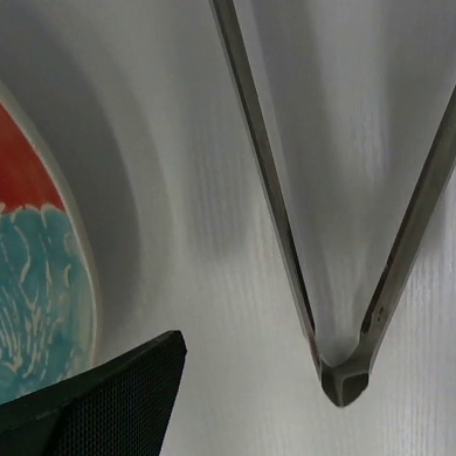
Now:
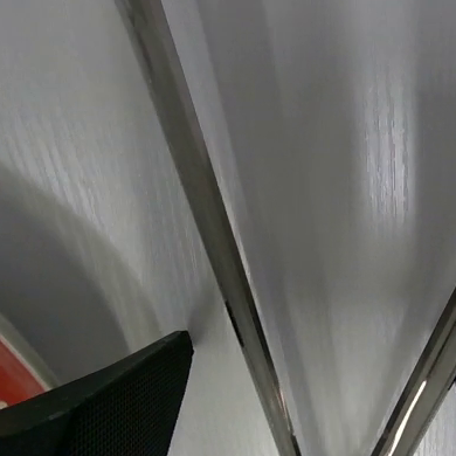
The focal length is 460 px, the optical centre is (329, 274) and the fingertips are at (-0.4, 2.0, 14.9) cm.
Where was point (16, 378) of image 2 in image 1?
[16, 164]
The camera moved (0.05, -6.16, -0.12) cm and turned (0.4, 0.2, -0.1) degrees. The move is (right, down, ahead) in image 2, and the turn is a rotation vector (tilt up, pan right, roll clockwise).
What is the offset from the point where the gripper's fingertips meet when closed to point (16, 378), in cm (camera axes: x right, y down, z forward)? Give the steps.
Same point in image 1: (16, 164)
Lens distortion: small
Corrected for the turn = (16, 164) rotated by (-0.4, -0.2, 0.1) degrees = (14, 167)
Shift in y = 167 - 378 = -211 px
Pixels from centre = 167 - 274 = -107 px
Depth = (focal length * move down - pixels from centre * move ahead) / shift = (460 * (-6.16) - (-107) * (-0.12)) / (-211) = (-2833.6 - 12.84) / (-211) = -2846.44 / (-211) = 13.5 cm
Right of the camera = (x - centre x) * depth / focal length = (16 - 329) * 13.5 / 460 = -9.2 cm
Down from the camera = (y - centre y) * depth / focal length = (378 - 274) * 13.5 / 460 = 3.1 cm
From the fingertips = (right, down, depth) - fingertips = (-9.2, 3.1, 13.5) - (-0.4, 2.0, 14.9) = (-8.8, 1.1, -1.4) cm
Between the fingers? no
